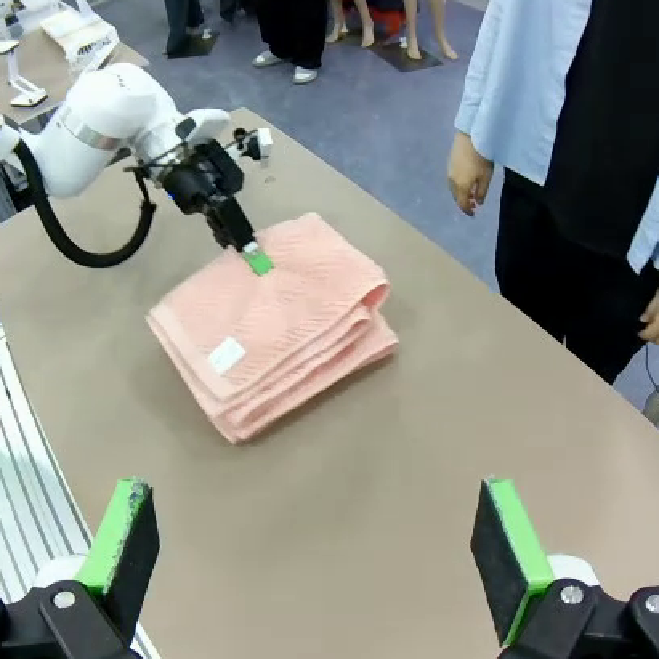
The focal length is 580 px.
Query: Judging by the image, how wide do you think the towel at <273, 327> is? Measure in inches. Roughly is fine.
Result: 10
